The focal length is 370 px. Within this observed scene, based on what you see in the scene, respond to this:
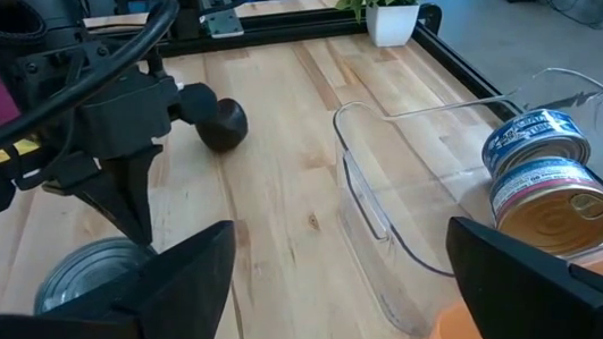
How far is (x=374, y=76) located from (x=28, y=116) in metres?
0.446

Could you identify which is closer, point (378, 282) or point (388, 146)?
point (378, 282)

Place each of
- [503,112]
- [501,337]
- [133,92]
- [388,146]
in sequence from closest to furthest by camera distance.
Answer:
[501,337] < [133,92] < [388,146] < [503,112]

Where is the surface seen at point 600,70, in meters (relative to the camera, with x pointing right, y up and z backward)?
(1.875, 0.620, -2.233)

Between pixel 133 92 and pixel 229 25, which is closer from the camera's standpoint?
pixel 133 92

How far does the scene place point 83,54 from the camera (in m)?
0.222

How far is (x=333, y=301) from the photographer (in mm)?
290

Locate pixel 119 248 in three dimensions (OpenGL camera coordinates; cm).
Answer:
(-15.0, -6.6, -30.8)

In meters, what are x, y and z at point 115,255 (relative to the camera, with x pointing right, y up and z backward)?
(-0.153, -0.071, -0.306)

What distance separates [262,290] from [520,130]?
0.861 ft

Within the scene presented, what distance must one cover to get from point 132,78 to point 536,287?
226 mm

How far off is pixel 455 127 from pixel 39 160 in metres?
0.417

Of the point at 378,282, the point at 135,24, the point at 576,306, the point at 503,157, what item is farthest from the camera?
the point at 135,24

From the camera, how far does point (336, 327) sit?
0.903 feet

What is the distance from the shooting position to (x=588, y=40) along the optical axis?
2534 mm

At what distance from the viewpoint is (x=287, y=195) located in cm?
37.2

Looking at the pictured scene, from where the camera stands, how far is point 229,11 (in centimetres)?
62.5

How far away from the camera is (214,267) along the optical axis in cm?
8.8

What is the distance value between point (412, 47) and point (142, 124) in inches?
19.54

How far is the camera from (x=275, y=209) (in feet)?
1.181

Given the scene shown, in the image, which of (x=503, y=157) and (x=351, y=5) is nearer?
(x=503, y=157)

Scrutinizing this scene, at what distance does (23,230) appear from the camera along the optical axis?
34.4cm

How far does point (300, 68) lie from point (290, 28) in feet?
0.336
